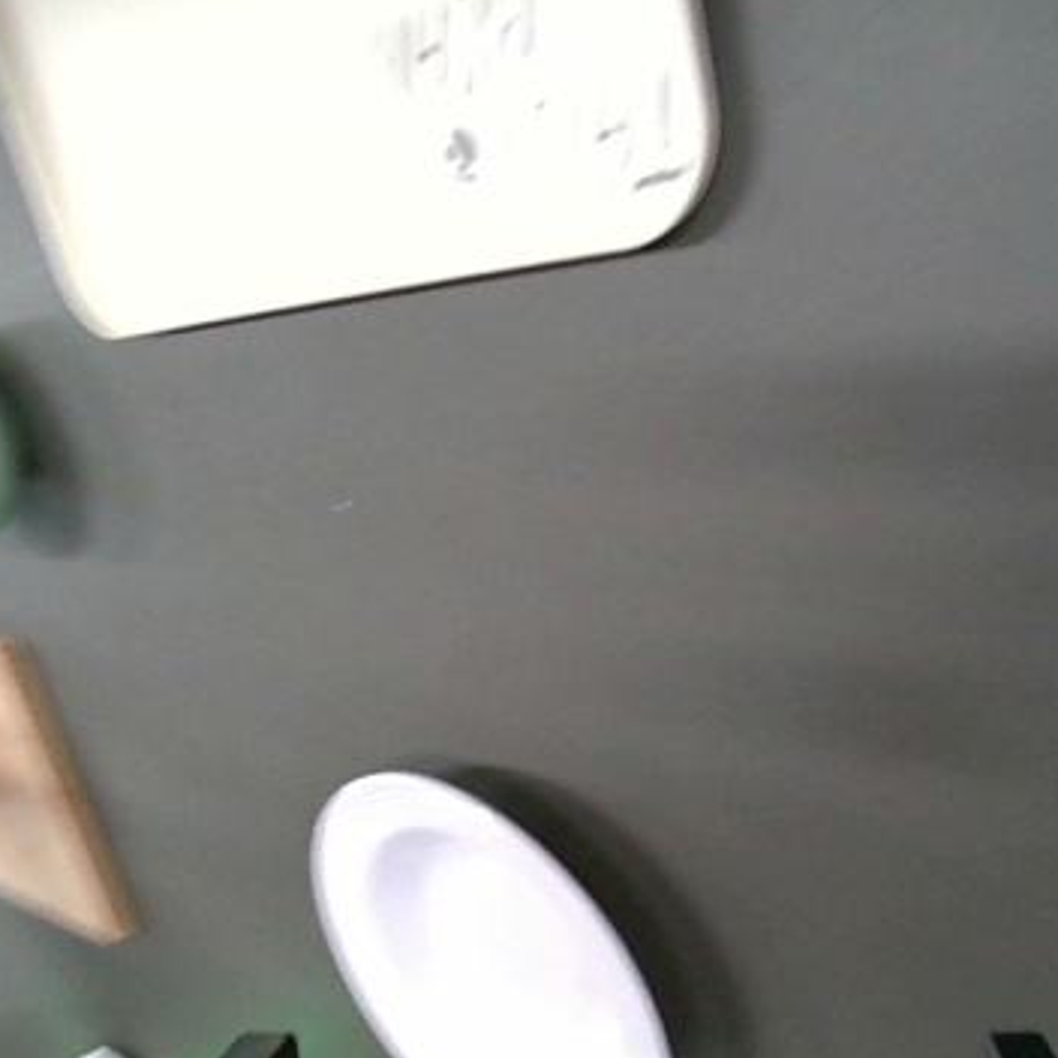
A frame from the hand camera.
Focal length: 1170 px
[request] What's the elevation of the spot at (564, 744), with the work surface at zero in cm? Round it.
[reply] 0
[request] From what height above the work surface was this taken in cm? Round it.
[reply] 30
